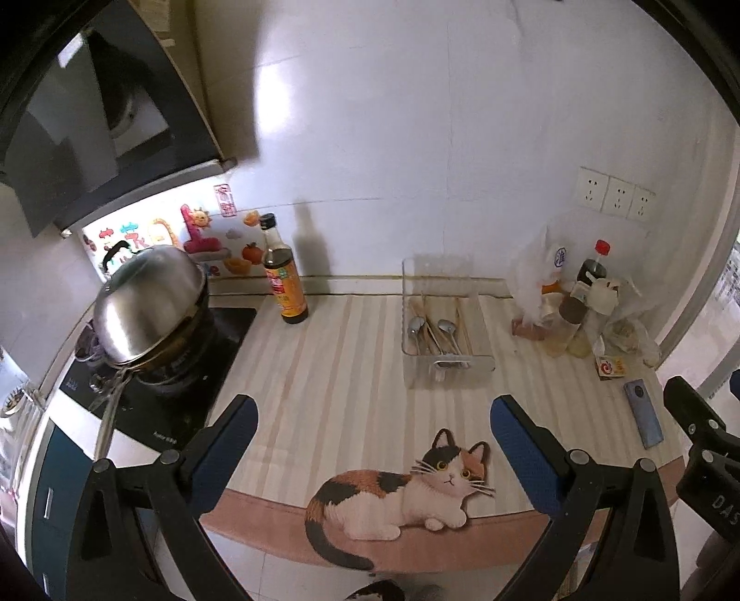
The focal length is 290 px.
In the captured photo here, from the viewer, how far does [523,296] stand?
0.506 m

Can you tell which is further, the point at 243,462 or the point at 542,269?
the point at 542,269

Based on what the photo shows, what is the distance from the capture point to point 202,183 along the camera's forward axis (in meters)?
0.490

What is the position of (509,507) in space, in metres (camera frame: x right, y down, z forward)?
(0.201, 0.282, 0.307)

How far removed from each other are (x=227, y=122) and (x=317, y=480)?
64.3 cm

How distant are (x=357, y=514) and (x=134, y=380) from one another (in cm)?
58.8

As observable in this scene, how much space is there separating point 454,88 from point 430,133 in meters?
0.096

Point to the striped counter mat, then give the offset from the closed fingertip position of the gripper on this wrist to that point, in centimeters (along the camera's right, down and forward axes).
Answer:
[333,370], offset (-7.0, 6.8, 38.1)

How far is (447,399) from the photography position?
45.4 centimetres

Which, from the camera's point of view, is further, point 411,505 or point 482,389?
point 482,389

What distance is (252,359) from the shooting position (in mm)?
535

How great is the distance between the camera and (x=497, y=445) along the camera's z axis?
1.255 ft

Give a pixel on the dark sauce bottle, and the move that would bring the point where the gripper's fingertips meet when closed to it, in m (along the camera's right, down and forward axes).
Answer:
(283, 282), offset (-0.170, -0.096, 0.396)

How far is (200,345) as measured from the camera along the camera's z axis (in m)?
0.487

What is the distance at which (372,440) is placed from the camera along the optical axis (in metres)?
0.410

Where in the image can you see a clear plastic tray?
(447, 365)

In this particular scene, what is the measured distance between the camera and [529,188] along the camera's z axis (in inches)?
17.45

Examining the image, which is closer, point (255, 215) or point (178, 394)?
point (178, 394)

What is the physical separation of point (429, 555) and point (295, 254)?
2.048 feet

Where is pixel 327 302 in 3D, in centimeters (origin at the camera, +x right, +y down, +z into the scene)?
(-10.2, -2.8, 64.7)
